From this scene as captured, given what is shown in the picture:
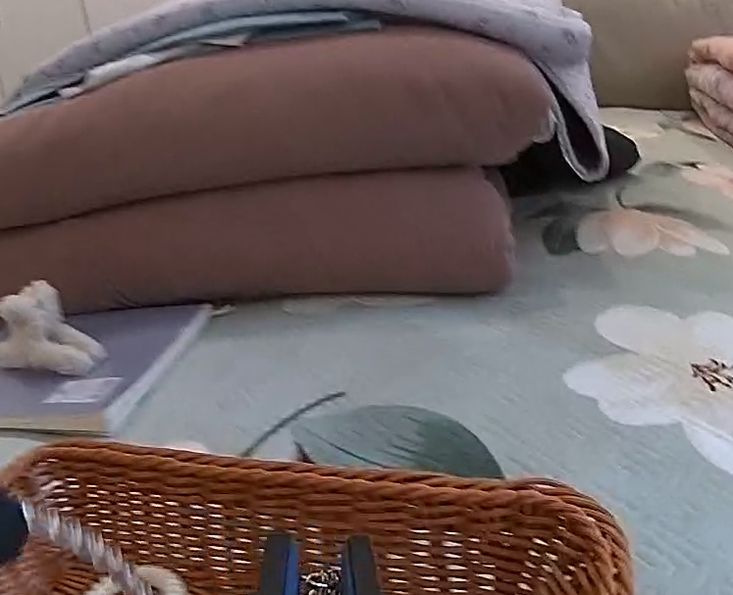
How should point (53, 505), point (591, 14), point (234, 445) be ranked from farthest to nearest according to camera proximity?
point (591, 14) > point (234, 445) > point (53, 505)

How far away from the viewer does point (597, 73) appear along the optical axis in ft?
4.44

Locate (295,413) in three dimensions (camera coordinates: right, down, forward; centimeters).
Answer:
(-4.7, 7.6, 39.3)

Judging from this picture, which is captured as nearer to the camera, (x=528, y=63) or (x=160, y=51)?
(x=528, y=63)

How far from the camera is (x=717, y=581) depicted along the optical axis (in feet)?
0.72

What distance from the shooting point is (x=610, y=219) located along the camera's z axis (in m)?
0.67

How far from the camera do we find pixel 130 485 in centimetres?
26.2

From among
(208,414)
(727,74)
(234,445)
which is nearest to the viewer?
(234,445)

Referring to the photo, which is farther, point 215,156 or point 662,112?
point 662,112

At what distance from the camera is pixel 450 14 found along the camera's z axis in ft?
1.68

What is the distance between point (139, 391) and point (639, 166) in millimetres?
831

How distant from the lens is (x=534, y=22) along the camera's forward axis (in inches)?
19.55

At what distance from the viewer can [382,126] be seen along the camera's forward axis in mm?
494

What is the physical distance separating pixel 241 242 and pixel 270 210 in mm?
38

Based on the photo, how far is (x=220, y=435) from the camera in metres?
0.38

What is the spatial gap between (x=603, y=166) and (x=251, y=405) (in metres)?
0.46

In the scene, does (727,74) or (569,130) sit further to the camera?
(727,74)

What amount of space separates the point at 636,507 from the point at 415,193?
12.69 inches

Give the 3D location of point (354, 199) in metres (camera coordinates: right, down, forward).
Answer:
(-0.009, -0.085, 0.516)

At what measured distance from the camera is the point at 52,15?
158.4 cm

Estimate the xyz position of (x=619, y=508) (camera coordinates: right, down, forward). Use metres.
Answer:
(0.132, 0.102, 0.275)

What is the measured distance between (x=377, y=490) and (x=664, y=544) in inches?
5.86

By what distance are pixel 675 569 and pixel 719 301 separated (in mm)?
309
